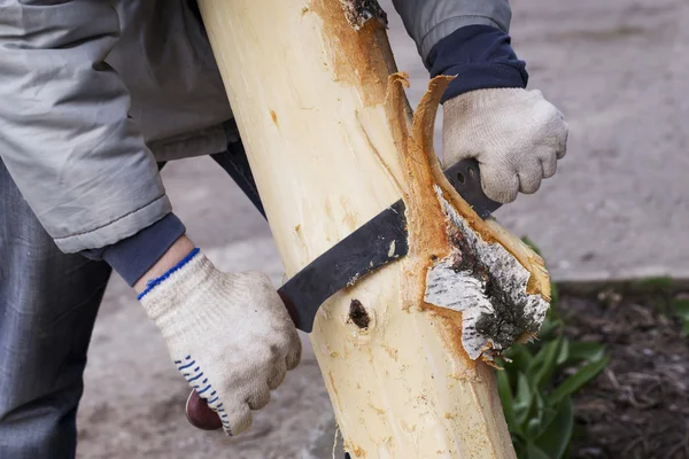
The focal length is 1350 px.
Operator: Range to the dark wooden knife handle? Reply in plain English.
Robot: The dark wooden knife handle has a depth from the camera of 1.24 meters.
Operator: If you stretched a string from the navy blue sleeve cuff seen at 140,248 straight to the dark wooden knife handle seen at 201,404, how long would it be? Reply in plain English.
Robot: The dark wooden knife handle seen at 201,404 lies at a distance from the navy blue sleeve cuff seen at 140,248 of about 0.15 meters.
Operator: What is the depth value of the knife seen at 349,262? Reply in plain English.
Robot: The picture puts the knife seen at 349,262 at a depth of 1.20 meters.
Operator: Any idea how far pixel 361,317 is from the knife seen at 349,262? Reply in plain English.
Robot: As the crow flies, pixel 361,317 to the knife seen at 349,262 is 0.05 meters.
Operator: Along the viewing direction, how far away is the glove cuff seen at 176,285? Reply in plain English.
Robot: The glove cuff seen at 176,285 appears at a camera distance of 1.22 meters.
